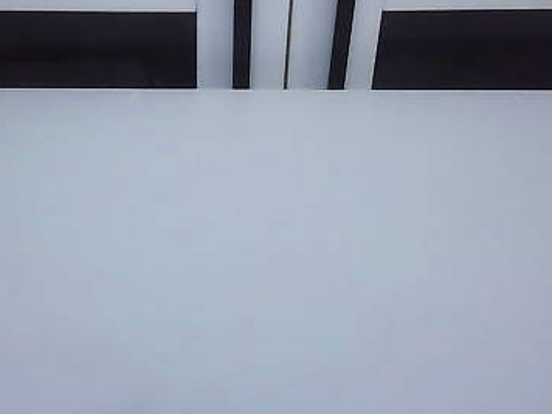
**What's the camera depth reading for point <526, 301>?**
0.318 metres

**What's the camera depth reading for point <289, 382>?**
0.270 metres

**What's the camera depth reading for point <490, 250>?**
0.349 metres

